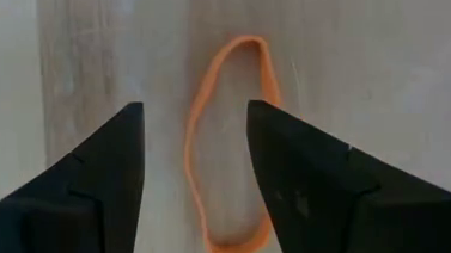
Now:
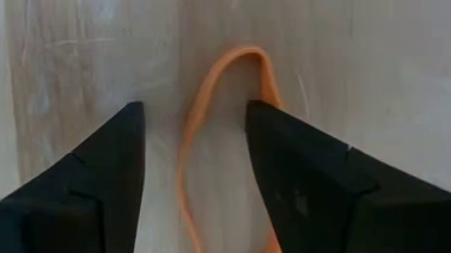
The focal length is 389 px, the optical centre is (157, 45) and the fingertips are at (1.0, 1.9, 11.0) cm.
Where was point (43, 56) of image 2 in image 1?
[70, 43]
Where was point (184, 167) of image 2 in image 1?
[191, 152]
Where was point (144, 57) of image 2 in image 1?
[157, 45]
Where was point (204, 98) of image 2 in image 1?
[209, 83]
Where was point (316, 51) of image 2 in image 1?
[306, 41]
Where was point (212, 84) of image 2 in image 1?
[216, 68]
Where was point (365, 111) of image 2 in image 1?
[347, 95]
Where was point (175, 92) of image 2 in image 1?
[183, 76]
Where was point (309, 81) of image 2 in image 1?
[300, 68]
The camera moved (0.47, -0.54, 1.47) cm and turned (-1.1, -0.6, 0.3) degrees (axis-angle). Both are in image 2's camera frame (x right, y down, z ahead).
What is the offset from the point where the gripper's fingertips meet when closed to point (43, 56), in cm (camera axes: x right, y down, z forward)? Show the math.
Match in image 1: (70, 43)
Lens distortion: small
Without the rotation = (70, 43) rotated by (1.1, 0.6, -0.3) degrees = (74, 36)
Shift in x = 74 − 43 = 31 px
Pixels from centre = 74 − 157 = -83 px
Depth = (focal length × move right − pixels from centre × move ahead) ÷ shift = (389 × 0.47 − (-83) × 1.47) ÷ 31 = (182.83 − (-122.01)) ÷ 31 = 304.84 ÷ 31 = 9.8 cm
Right of the camera = (x − centre x) × depth ÷ focal length = (43 − 157) × 9.8 ÷ 389 = -2.9 cm
Down from the camera = (y − centre y) × depth ÷ focal length = (56 − 45) × 9.8 ÷ 389 = 0.3 cm
From the fingertips = (right, down, depth) − fingertips = (-2.9, 0.3, 9.8) − (1.0, 1.9, 11.0) = (-3.9, -1.6, -1.2) cm
Would the fingertips close on that exact spot? no
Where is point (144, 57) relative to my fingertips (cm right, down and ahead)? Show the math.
Match in image 1: (157, 45)
Lens distortion: small
Without the rotation = (157, 45) rotated by (1.1, 0.6, -0.3) degrees = (161, 38)
Shift in y = 38 − 57 = -19 px
Pixels from centre = 38 − 45 = -7 px
Depth = (focal length × move down − pixels from centre × move ahead) ÷ shift = (389 × (-0.54) − (-7) × 1.47) ÷ (-19) = (-210.06 − (-10.29)) ÷ (-19) = -199.77 ÷ (-19) = 10.5 cm
Right of the camera = (x − centre x) × depth ÷ focal length = (144 − 157) × 10.5 ÷ 389 = -0.4 cm
Down from the camera = (y − centre y) × depth ÷ focal length = (57 − 45) × 10.5 ÷ 389 = 0.3 cm
From the fingertips = (right, down, depth) − fingertips = (-0.4, 0.3, 10.5) − (1.0, 1.9, 11.0) = (-1.4, -1.6, -0.5) cm
Would the fingertips close on that exact spot? maybe
